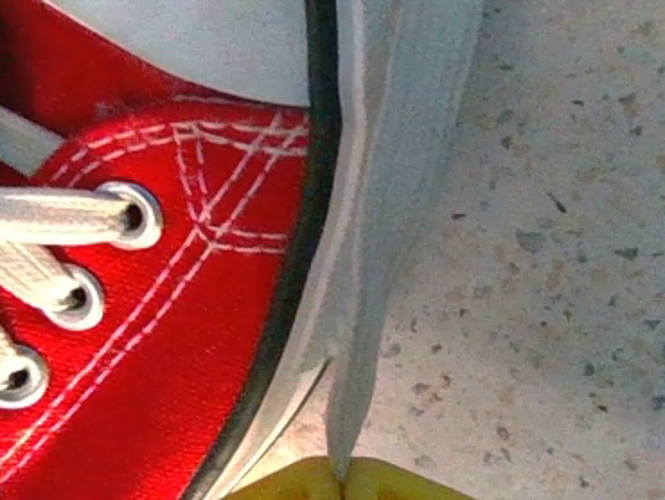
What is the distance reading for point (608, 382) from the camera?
11.2 centimetres

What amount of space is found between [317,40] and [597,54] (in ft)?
0.147

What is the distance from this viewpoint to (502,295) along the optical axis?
0.115m

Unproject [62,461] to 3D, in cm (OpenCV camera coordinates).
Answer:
(-4.0, 3.1, 10.5)

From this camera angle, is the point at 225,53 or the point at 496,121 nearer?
the point at 225,53

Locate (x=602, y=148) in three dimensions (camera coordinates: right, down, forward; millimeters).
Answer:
(41, -15, 106)

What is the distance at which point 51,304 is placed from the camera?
0.097 m

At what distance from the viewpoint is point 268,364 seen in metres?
0.103

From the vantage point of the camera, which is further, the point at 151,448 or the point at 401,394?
the point at 401,394

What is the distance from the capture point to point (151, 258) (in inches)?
3.80

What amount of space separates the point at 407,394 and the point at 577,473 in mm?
31

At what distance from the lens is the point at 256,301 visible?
10.0cm

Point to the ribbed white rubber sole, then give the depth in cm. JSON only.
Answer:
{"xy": [423, 65], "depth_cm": 10.0}

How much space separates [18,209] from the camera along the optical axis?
9.1 cm

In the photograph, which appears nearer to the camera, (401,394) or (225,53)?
(225,53)

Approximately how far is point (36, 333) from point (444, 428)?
0.223 feet

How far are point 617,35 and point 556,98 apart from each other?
12mm

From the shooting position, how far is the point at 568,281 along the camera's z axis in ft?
0.365
